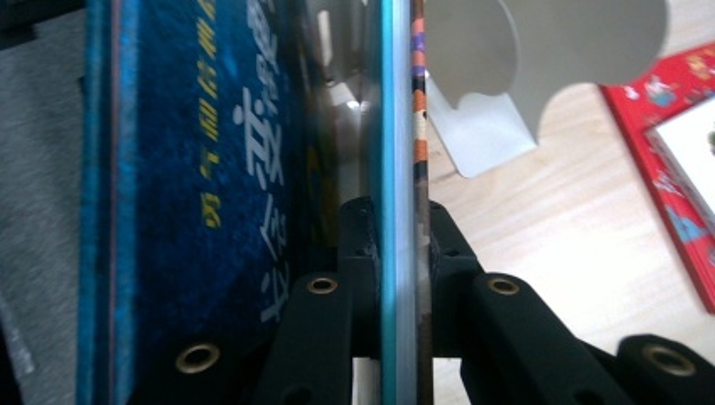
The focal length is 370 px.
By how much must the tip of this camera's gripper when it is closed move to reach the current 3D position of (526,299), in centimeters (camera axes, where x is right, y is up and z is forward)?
(2.2, -1.1, -4.5)

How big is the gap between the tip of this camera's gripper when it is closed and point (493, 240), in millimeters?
261

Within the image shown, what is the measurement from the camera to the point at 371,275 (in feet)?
0.259

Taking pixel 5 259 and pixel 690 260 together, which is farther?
pixel 5 259

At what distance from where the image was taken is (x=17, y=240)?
0.953 metres

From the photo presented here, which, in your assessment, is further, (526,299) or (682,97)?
(682,97)

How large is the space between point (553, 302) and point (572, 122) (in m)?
0.180

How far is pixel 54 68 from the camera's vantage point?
1.036 metres

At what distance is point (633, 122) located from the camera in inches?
14.07

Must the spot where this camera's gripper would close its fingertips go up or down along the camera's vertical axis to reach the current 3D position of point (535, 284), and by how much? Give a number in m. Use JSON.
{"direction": "down", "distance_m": 0.068}

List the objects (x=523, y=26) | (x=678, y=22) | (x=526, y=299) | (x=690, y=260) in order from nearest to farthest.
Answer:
(x=526, y=299), (x=523, y=26), (x=690, y=260), (x=678, y=22)

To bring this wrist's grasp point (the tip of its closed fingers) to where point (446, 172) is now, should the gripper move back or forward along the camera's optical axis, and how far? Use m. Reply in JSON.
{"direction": "forward", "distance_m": 0.242}

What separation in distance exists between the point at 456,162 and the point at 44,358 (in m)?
1.115

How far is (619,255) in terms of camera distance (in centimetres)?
34.4

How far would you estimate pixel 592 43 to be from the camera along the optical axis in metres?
0.252

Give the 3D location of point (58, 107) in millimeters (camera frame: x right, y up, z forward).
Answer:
(-838, 268, 1016)

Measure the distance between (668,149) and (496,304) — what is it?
386 millimetres

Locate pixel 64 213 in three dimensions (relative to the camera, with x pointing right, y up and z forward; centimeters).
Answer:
(-77.9, -2.9, 96.6)

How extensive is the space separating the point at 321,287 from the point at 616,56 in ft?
0.879

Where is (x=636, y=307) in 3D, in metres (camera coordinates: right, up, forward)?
(0.259, -0.097, 0.336)

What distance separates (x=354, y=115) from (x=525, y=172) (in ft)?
0.576

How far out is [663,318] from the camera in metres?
0.335

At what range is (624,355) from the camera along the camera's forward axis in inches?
2.27

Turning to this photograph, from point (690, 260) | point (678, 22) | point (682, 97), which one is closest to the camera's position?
point (690, 260)

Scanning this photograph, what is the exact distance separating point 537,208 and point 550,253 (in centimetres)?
4.4

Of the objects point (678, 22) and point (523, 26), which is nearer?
point (523, 26)

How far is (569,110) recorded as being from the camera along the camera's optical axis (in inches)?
14.56
